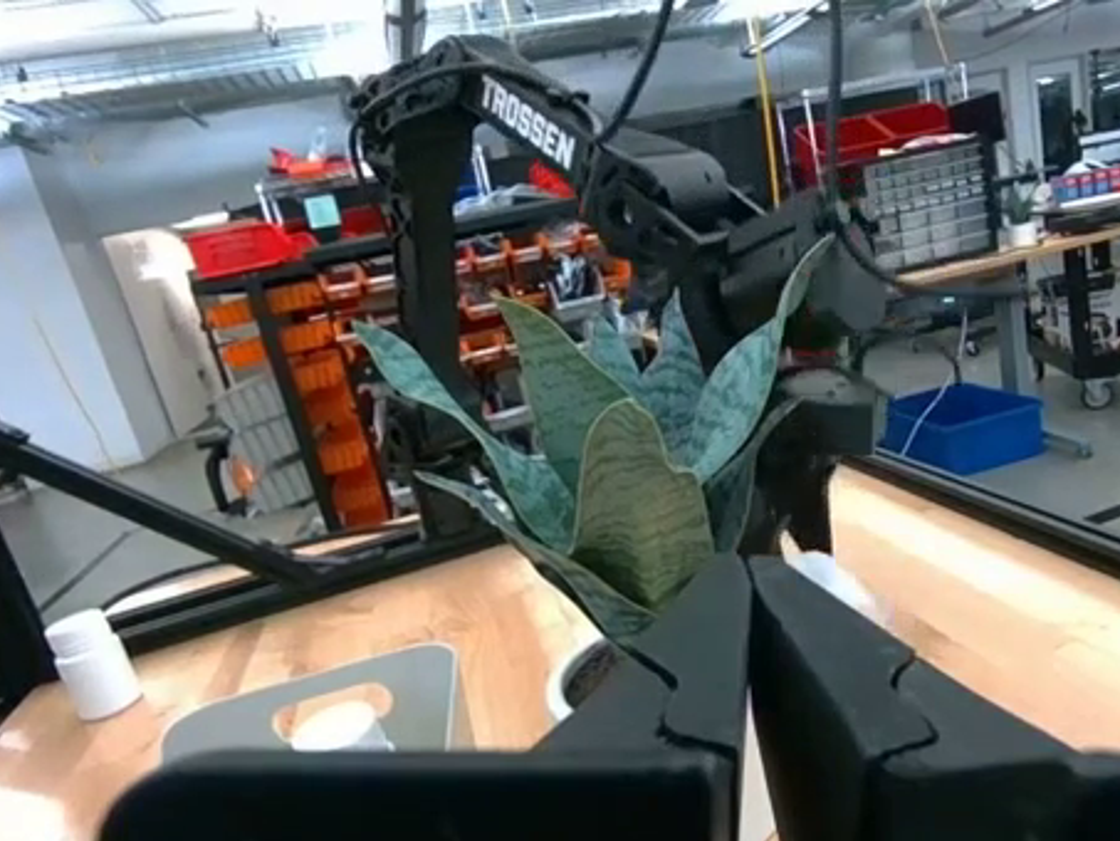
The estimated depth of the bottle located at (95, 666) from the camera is 563 mm.
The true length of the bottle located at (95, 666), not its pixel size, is 76 mm.
